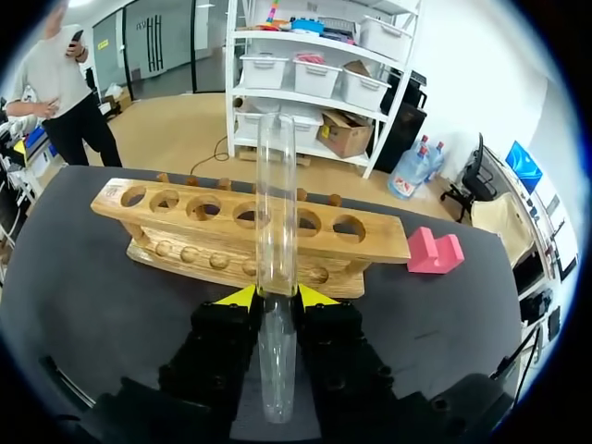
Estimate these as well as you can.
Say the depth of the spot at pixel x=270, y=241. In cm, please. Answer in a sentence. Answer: From where the picture was taken, the spot at pixel x=270, y=241 is about 9.5 centimeters away.
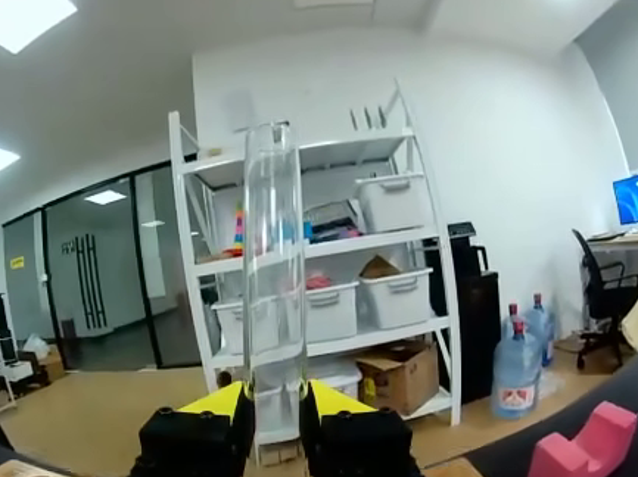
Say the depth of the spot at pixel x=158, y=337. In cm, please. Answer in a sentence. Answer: From where the picture was taken, the spot at pixel x=158, y=337 is about 298.8 centimeters away.
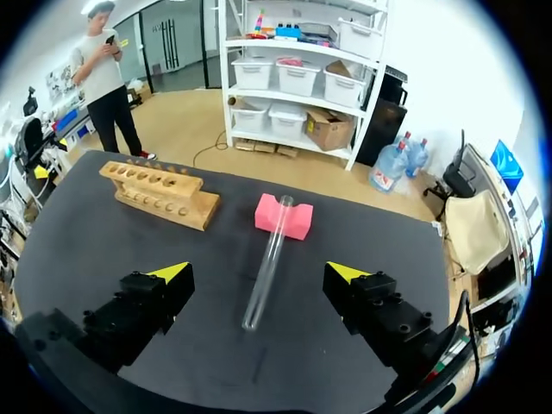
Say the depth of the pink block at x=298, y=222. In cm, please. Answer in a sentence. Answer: From where the picture was taken, the pink block at x=298, y=222 is about 25.3 centimeters away.
